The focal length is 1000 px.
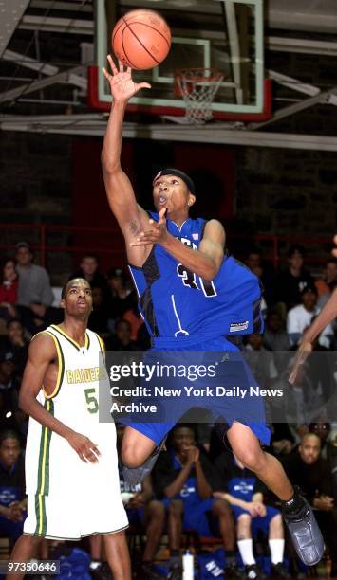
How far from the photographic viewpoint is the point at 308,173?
17.8m

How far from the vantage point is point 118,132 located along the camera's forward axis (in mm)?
5297

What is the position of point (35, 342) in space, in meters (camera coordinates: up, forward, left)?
(-0.34, 6.49, 0.86)

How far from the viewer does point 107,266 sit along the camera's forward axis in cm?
1647

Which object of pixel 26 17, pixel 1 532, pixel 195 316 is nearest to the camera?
pixel 195 316

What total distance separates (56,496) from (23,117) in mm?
9296

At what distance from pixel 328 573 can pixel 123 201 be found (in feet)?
17.7

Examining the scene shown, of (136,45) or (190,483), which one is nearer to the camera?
(136,45)

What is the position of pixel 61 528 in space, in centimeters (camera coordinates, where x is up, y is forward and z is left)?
(-148, 619, 67)

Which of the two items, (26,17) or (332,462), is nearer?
(332,462)

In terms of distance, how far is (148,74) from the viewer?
39.0ft

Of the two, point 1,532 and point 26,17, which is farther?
point 26,17

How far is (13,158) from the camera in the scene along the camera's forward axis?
53.9 feet

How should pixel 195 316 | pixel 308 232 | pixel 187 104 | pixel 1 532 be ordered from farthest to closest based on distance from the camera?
1. pixel 308 232
2. pixel 187 104
3. pixel 1 532
4. pixel 195 316

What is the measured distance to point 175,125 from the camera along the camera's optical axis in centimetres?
1455

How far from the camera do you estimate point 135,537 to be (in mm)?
9312

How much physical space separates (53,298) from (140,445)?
7.53 m

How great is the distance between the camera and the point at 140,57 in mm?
6160

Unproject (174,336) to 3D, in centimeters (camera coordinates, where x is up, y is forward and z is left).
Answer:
(-27, 570, -3)

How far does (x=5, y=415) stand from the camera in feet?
32.3

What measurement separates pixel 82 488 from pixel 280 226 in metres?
11.7

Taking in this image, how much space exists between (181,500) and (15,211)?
836 centimetres

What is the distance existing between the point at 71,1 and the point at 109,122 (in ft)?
35.6
